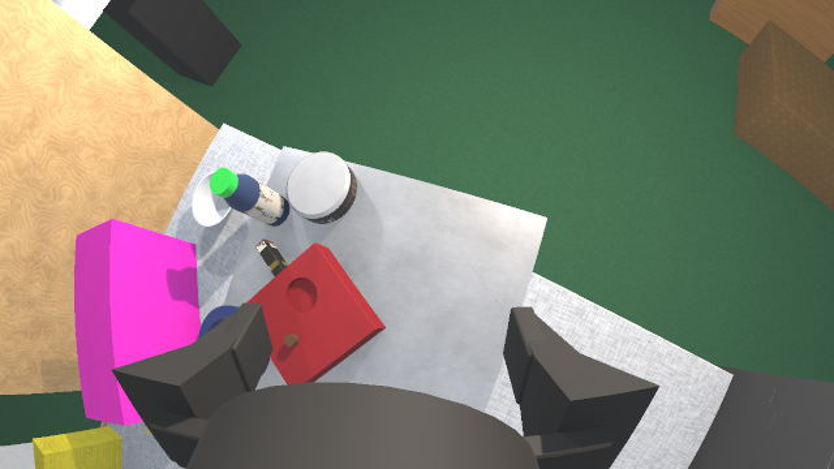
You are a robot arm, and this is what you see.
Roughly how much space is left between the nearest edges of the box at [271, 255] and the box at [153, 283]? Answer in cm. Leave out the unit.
13
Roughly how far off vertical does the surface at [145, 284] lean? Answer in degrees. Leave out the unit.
0
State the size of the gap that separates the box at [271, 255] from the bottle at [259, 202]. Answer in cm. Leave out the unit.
2
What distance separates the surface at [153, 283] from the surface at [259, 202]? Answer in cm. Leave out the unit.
18
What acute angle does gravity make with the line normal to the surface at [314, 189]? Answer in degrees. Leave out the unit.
0
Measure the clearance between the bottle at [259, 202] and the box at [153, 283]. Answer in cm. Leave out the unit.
13
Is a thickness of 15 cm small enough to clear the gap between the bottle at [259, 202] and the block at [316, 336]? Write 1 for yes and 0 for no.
0
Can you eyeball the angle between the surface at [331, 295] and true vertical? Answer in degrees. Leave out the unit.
90
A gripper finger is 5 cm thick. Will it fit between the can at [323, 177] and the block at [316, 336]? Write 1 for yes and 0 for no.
0
